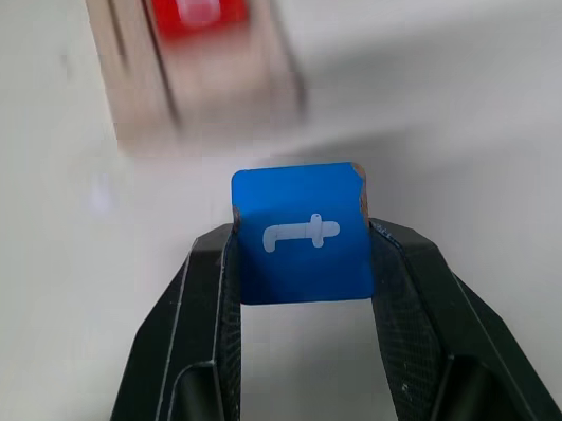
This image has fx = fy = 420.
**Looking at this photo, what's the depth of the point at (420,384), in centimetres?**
About 6.7 cm

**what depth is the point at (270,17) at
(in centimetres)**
About 14.7 cm

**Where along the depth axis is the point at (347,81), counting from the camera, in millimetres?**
About 147 mm

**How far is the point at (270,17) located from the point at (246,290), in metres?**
About 0.102 m

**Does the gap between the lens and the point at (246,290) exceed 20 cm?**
No

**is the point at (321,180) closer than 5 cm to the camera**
No

